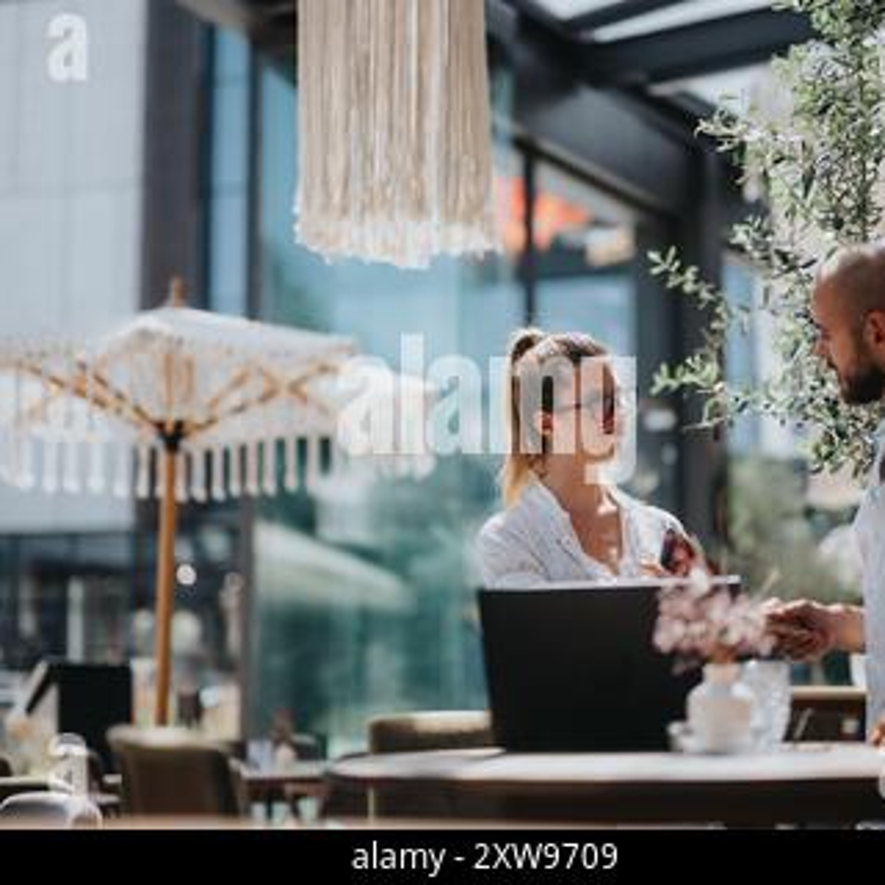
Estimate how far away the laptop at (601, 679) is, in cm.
221.5
